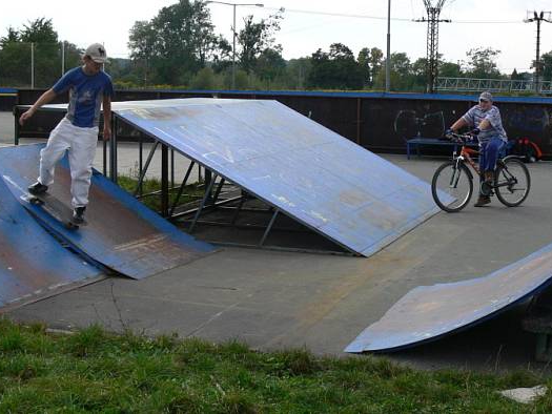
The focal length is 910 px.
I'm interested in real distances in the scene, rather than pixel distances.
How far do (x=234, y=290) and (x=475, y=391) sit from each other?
3.34m

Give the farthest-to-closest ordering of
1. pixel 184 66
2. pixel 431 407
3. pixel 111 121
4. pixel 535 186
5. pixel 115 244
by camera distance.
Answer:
1. pixel 184 66
2. pixel 535 186
3. pixel 111 121
4. pixel 115 244
5. pixel 431 407

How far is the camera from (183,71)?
74.9 metres

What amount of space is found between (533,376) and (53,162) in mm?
5261

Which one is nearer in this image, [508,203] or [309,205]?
[309,205]

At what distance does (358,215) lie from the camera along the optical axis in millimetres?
11080

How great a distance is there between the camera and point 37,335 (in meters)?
6.09

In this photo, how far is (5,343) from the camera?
5830 mm

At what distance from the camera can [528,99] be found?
29.3m

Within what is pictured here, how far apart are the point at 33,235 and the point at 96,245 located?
679mm

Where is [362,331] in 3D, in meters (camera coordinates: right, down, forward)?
(0.64, 0.92, 6.69)

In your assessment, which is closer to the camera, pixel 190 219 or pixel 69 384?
pixel 69 384

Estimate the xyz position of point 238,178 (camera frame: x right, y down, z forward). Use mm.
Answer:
(-411, -315, 9941)

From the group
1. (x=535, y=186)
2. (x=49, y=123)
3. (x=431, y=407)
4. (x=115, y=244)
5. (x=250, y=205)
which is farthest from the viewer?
(x=49, y=123)

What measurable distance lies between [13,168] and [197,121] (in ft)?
9.72

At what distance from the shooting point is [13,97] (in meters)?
48.0

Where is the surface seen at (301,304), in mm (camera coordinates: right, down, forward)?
(210, 810, 7573)

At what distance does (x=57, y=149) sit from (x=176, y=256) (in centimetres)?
159

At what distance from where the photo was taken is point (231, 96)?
99.1 ft

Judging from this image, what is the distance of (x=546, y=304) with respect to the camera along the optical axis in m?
6.23

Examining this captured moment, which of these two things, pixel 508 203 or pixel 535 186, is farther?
pixel 535 186

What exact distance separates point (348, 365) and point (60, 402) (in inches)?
69.4

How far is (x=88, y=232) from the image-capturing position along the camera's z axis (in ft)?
29.2
